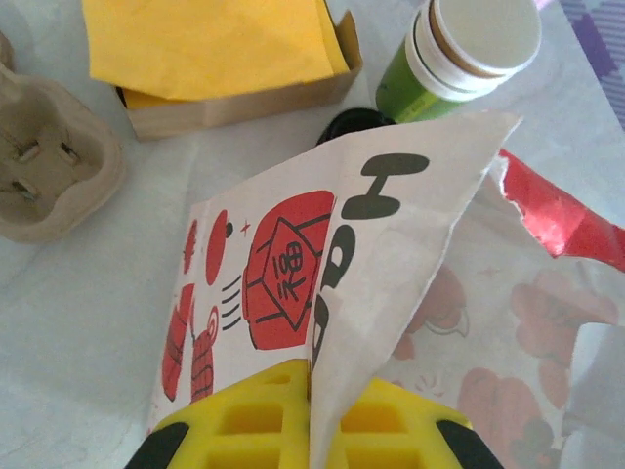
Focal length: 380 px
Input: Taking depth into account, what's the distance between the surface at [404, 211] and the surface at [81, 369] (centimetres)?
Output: ~33 cm
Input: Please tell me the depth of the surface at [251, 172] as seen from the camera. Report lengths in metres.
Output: 0.36 m.
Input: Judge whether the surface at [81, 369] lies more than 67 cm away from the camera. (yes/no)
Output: no
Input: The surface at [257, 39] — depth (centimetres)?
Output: About 34 cm.
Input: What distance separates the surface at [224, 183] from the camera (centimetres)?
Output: The surface at [224, 183] sits about 35 cm away.
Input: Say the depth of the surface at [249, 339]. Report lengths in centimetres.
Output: It's 12 cm away.
